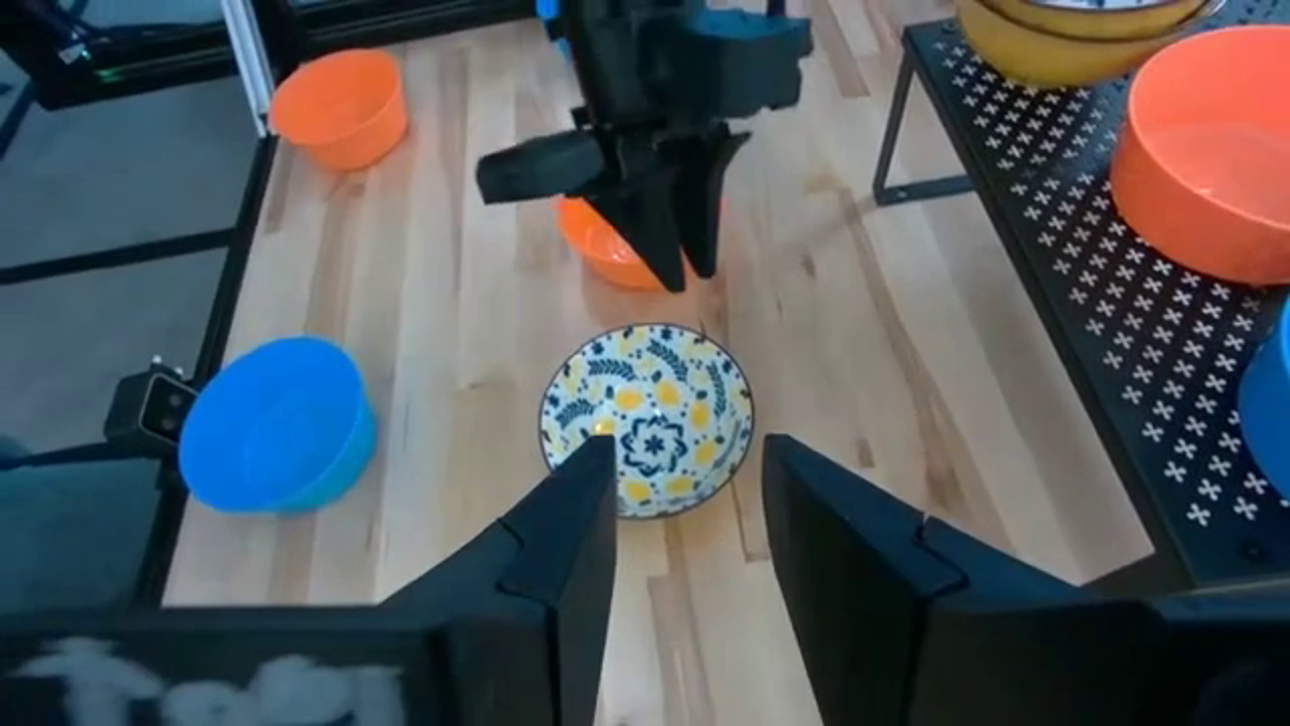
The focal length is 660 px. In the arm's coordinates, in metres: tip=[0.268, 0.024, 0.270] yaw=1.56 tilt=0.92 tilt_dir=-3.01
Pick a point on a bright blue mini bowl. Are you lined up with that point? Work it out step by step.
Bright blue mini bowl: pixel (279, 426)
Spot straight below the gripper: (757, 671)
Gap right in the image ≈ -0.314 m
Gap up in the image ≈ 0.155 m
Image right, in the arm's axes = (cos(yaw), sin(yaw)) = (cos(1.56), sin(1.56)) = (0.011, 1.000)
Image up, in the arm's axes = (-sin(yaw), cos(yaw)) = (-1.000, 0.011)
Move = gap right · image right + gap up · image up = -0.314 · (0.011, 1.000) + 0.155 · (-1.000, 0.011) = (-0.158, -0.312) m
Goal = tip + move = (0.268, 0.024) + (-0.158, -0.312) = (0.110, -0.288) m
Distance to move = √((-0.158)² + (-0.312)²) = 0.350 m
Lined up (within 0.02 m)? 0.350 ≥ 0.02, so no
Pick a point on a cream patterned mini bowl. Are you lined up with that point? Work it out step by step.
Cream patterned mini bowl: pixel (648, 386)
Spot straight below the gripper: (757, 671)
Gap right in the image ≈ -0.054 m
Gap up in the image ≈ 0.161 m
Image right, in the arm's axes = (cos(yaw), sin(yaw)) = (cos(1.56), sin(1.56)) = (0.011, 1.000)
Image up, in the arm's axes = (-sin(yaw), cos(yaw)) = (-1.000, 0.011)
Move = gap right · image right + gap up · image up = -0.054 · (0.011, 1.000) + 0.161 · (-1.000, 0.011) = (-0.162, -0.052) m
Goal = tip + move = (0.268, 0.024) + (-0.162, -0.052) = (0.106, -0.028) m
Distance to move = √((-0.162)² + (-0.052)²) = 0.170 m
Lined up (within 0.02 m)? 0.170 ≥ 0.02, so no
